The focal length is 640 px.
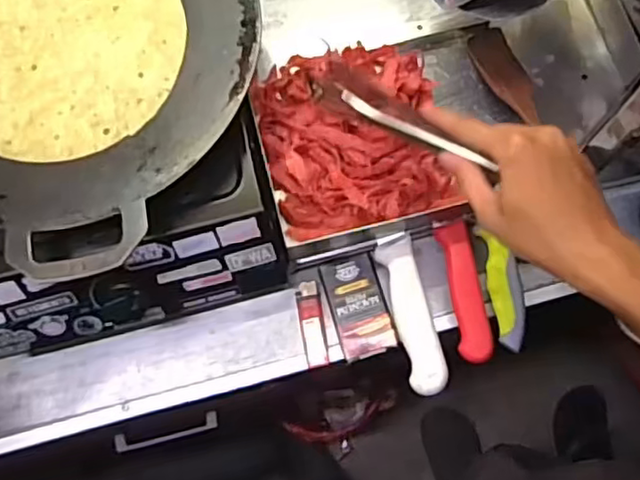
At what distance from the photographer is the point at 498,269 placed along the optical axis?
0.572m

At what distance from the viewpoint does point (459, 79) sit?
0.634m

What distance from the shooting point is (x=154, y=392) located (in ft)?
2.074

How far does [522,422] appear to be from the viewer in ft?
4.737

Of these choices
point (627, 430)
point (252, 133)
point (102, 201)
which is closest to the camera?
point (102, 201)

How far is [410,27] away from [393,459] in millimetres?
1078

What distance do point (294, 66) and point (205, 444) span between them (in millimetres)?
792

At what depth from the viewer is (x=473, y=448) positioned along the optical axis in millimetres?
1466

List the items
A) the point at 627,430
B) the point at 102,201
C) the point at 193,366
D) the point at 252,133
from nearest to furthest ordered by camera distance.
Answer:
the point at 102,201 < the point at 252,133 < the point at 193,366 < the point at 627,430

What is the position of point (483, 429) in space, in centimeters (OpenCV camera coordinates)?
(37.2, 42.3, 146.5)

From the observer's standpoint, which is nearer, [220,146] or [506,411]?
[220,146]

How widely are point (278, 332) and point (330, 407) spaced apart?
73.2cm

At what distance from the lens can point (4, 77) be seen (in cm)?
55.2

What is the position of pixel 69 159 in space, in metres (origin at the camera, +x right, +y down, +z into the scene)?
(-0.201, -0.066, 0.530)

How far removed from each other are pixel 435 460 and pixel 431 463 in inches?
0.46

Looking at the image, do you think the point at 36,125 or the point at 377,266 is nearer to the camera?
the point at 36,125

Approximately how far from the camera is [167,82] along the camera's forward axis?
1.764ft

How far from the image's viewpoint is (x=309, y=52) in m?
0.640

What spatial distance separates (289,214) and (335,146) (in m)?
0.076

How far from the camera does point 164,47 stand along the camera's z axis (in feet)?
1.788

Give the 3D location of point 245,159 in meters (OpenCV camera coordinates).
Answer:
(-0.064, -0.070, 0.556)

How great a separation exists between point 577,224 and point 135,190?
1.086 feet
